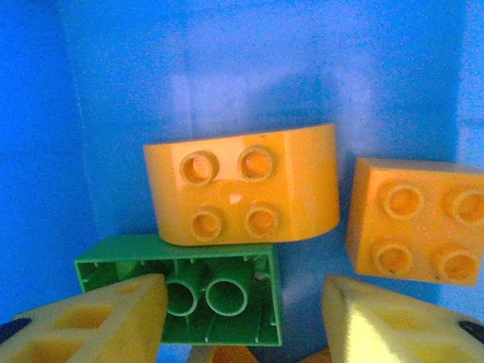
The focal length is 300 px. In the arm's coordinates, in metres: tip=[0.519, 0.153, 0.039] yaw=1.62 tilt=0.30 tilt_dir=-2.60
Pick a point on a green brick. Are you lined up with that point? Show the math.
Green brick: at (232, 280)
Spot straight below the gripper: (244, 287)
Gap right in the picture ~ -0.003 m
Gap up in the picture ~ 0.005 m
Picture right, in the arm's axes = (cos(yaw), sin(yaw)) = (cos(1.62), sin(1.62)) = (-0.049, 0.999)
Picture up, in the arm's axes = (-sin(yaw), cos(yaw)) = (-0.999, -0.049)
Move = gap right * picture right + gap up * picture up = -0.003 * (-0.049, 0.999) + 0.005 * (-0.999, -0.049) = (-0.005, -0.003) m
Goal = tip + move = (0.519, 0.153) + (-0.005, -0.003) = (0.514, 0.150) m
Distance to move = sqrt((-0.005)**2 + (-0.003)**2) = 0.006 m
Lined up (within 0.02 m)? 0.006 < 0.02, so yes
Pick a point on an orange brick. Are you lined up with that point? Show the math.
Orange brick: at (416, 222)
Spot straight below the gripper: (244, 287)
Gap right in the picture ~ 0.046 m
Gap up in the picture ~ 0.026 m
Picture right, in the arm's axes = (cos(yaw), sin(yaw)) = (cos(1.62), sin(1.62)) = (-0.049, 0.999)
Picture up, in the arm's axes = (-sin(yaw), cos(yaw)) = (-0.999, -0.049)
Move = gap right * picture right + gap up * picture up = 0.046 * (-0.049, 0.999) + 0.026 * (-0.999, -0.049) = (-0.028, 0.045) m
Goal = tip + move = (0.519, 0.153) + (-0.028, 0.045) = (0.491, 0.198) m
Distance to move = sqrt((-0.028)**2 + 0.045**2) = 0.053 m
Lined up (within 0.02 m)? 0.053 >= 0.02, so no
